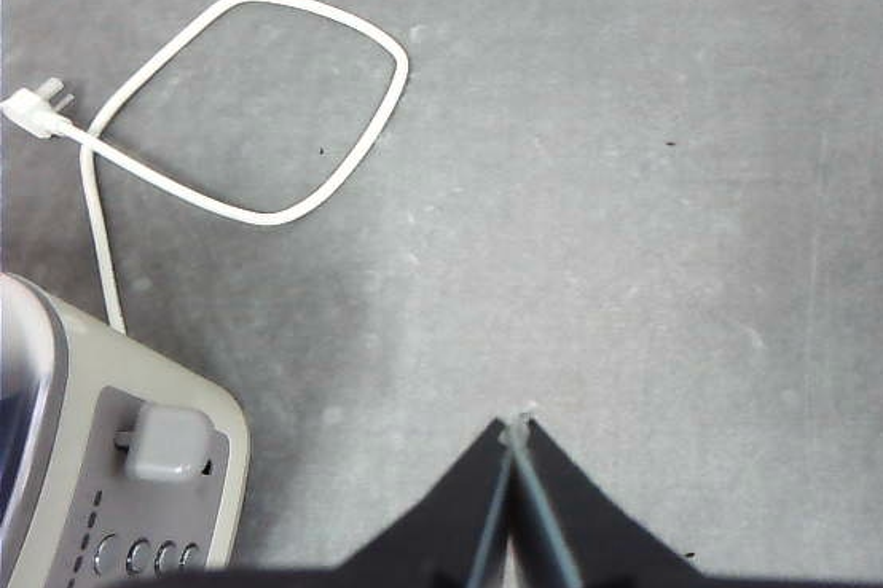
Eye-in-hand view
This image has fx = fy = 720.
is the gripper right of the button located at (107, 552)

Yes

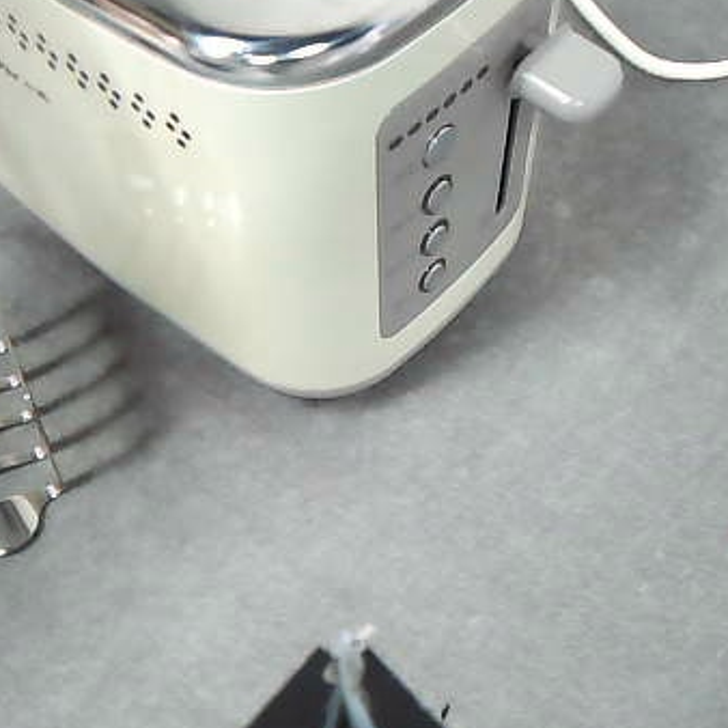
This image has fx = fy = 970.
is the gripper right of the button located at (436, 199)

No

